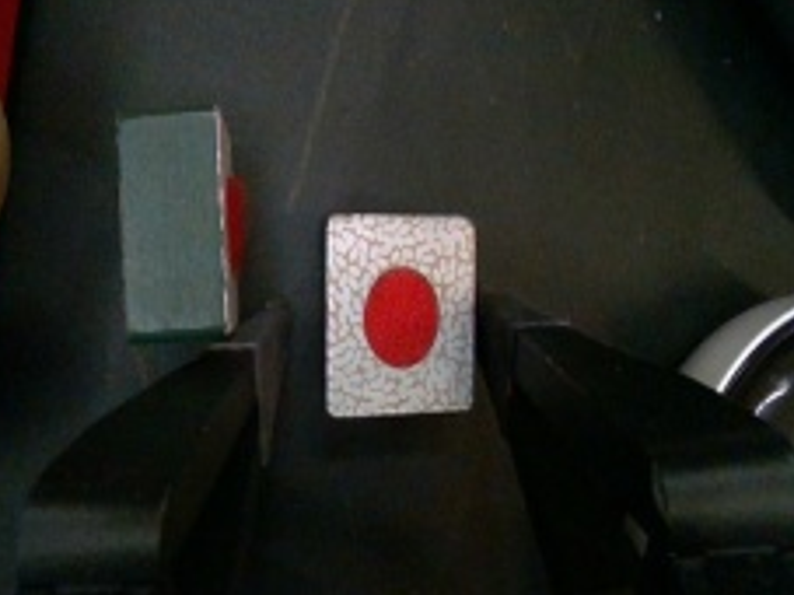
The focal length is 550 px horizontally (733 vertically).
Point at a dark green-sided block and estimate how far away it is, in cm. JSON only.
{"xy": [176, 166], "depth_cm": 11.9}
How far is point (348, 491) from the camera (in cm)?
15.3
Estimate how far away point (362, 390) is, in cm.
12.9
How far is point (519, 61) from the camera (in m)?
0.163
